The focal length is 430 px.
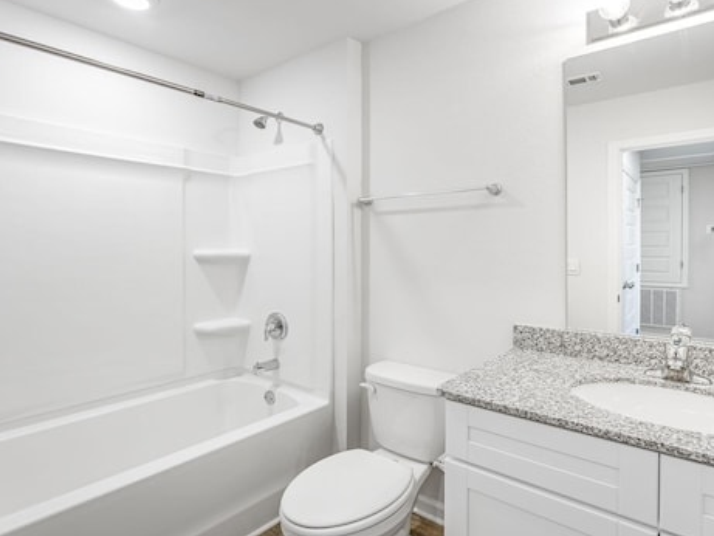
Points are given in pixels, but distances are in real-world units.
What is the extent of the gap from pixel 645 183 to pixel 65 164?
2466 millimetres

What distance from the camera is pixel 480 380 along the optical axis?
1336 mm

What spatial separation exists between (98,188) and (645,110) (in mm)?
2410

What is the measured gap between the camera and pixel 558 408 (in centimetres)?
109

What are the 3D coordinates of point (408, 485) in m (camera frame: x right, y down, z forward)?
(0.19, 0.79, 1.55)

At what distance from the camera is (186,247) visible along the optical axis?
2558 mm

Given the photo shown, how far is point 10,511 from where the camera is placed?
5.80 ft

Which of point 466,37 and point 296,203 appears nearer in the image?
point 466,37

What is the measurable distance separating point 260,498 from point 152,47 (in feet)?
7.74

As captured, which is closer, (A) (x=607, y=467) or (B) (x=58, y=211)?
(A) (x=607, y=467)

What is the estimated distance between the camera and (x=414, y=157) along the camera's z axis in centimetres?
209

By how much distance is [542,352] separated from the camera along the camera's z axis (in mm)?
1662

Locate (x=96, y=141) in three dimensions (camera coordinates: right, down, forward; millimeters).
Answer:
(-1276, -621, 2171)

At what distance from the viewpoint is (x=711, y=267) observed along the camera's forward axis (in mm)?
1390

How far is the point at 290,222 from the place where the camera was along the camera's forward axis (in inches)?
96.8

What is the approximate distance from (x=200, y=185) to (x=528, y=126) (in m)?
1.87

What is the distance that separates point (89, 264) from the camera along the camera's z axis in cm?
217

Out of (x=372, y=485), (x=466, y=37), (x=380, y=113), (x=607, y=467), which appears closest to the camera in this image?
(x=607, y=467)

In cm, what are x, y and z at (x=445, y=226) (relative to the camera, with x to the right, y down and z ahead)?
(41, -19, 198)

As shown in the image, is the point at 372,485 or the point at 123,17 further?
the point at 123,17

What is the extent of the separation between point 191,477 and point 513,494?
3.92 feet

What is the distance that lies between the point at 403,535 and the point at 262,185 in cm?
196

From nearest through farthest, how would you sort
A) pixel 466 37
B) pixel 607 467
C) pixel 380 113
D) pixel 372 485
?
pixel 607 467
pixel 372 485
pixel 466 37
pixel 380 113
